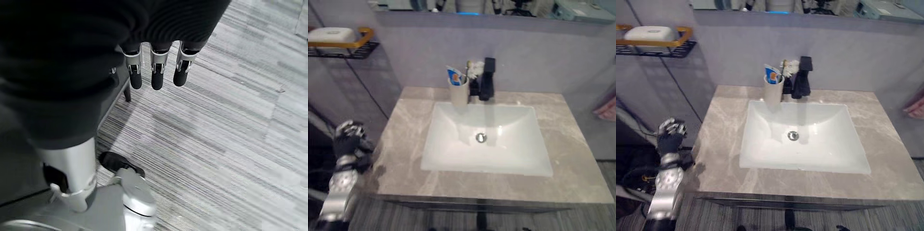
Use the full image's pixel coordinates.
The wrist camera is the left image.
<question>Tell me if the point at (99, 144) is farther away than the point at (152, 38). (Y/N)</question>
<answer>Y</answer>
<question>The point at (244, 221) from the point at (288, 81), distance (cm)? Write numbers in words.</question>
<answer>sixty-two centimetres</answer>
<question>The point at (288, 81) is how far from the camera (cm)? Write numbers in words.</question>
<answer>sixty-eight centimetres</answer>
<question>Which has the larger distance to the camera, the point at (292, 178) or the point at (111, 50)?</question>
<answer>the point at (292, 178)</answer>
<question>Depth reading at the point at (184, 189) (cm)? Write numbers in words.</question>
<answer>fifty-six centimetres</answer>
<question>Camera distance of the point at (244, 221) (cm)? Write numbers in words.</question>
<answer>fifty-four centimetres</answer>
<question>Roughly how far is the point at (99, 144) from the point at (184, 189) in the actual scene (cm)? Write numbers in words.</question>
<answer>thirty-six centimetres</answer>
